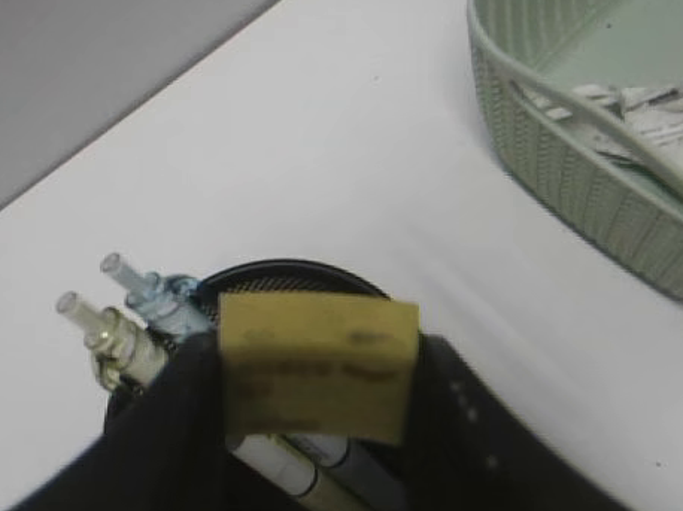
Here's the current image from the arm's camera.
What's the distance from my viewpoint to point (670, 341)?
A. 21.6 in
B. 15.2 in
C. 10.6 in
Answer: C
What's the camera depth reading for the waste paper seen at (671, 122)?
A. 17.3 in
B. 11.1 in
Answer: B
Pick the farther one: point (84, 324) or the tan eraser seen at (321, 338).
A. the tan eraser seen at (321, 338)
B. point (84, 324)
Answer: B
Judging from the image, how far is point (476, 79) from the waste paper seen at (671, 122)?
A. 2.2 in
B. 4.9 in
C. 3.3 in
Answer: C
